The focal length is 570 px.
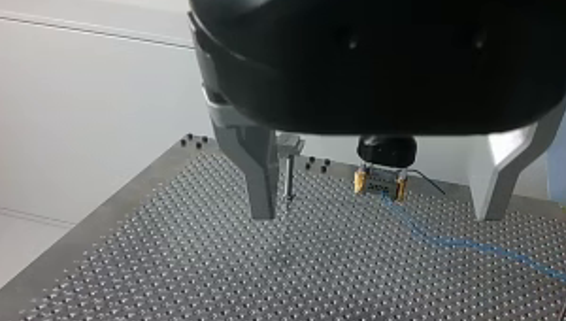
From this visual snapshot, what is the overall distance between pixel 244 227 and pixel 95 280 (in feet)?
0.708

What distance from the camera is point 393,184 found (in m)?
0.713

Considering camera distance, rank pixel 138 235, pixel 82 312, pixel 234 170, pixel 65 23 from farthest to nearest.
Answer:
pixel 65 23 > pixel 234 170 > pixel 138 235 > pixel 82 312

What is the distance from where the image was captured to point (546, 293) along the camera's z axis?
0.737 metres

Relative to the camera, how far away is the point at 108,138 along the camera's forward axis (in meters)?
1.752

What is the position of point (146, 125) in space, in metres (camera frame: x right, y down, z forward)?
(-0.389, -0.099, 1.691)

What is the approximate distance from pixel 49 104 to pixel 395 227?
126.3 cm

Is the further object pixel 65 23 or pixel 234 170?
pixel 65 23

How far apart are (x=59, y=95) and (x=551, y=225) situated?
1.396 metres

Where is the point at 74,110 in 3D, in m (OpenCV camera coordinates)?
(-0.604, -0.144, 1.744)

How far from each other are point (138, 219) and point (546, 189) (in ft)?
3.268

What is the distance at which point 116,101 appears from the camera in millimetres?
1682

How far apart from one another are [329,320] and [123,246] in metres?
0.302

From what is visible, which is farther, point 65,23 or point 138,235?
point 65,23

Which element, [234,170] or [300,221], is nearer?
[300,221]

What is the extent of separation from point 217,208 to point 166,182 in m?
0.116

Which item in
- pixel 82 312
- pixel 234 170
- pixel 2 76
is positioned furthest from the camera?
pixel 2 76

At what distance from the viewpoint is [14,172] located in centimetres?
193.2

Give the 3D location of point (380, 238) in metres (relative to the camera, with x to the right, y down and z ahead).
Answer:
(0.144, 0.116, 0.839)

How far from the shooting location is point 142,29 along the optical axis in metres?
1.593

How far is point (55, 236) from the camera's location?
1.955 m

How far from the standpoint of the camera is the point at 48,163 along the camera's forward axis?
73.57 inches

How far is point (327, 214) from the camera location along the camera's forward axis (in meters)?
0.894
